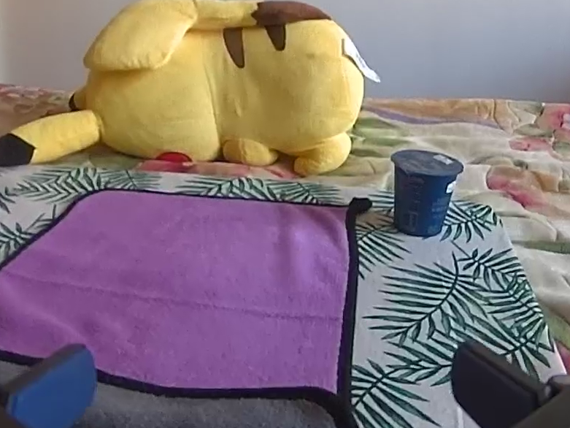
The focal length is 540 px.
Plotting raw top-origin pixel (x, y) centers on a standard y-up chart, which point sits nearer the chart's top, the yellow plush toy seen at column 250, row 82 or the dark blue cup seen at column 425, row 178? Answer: the dark blue cup
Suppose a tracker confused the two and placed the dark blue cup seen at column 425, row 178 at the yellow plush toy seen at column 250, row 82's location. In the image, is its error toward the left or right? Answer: left
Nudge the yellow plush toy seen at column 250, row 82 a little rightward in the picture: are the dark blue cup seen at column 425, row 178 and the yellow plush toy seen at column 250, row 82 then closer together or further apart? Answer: closer together
